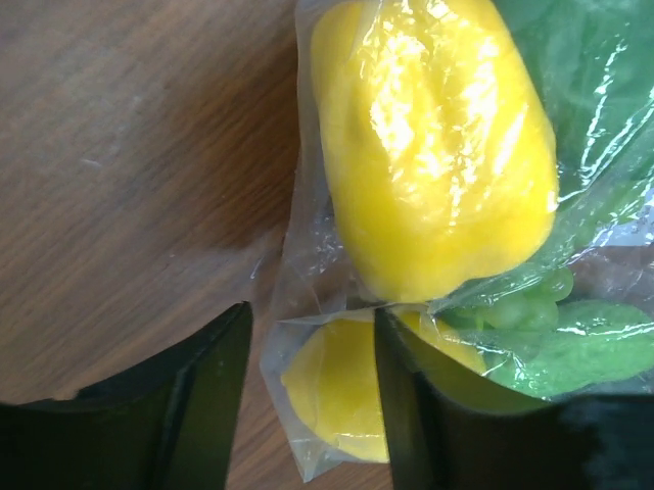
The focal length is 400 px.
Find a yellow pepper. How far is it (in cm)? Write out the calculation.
Position in the image: (436, 135)
Edge pixels: (325, 161), (550, 126)
Apparent size = √((550 − 325)² + (161 − 126)²) = 228 px
Actual size ≈ 6.2 cm
Depth = focal length × actual size / apparent size = 400 × 6.2 / 228 = 10.9 cm
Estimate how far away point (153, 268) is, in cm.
16.9
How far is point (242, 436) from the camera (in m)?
0.230
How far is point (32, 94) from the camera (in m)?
0.130
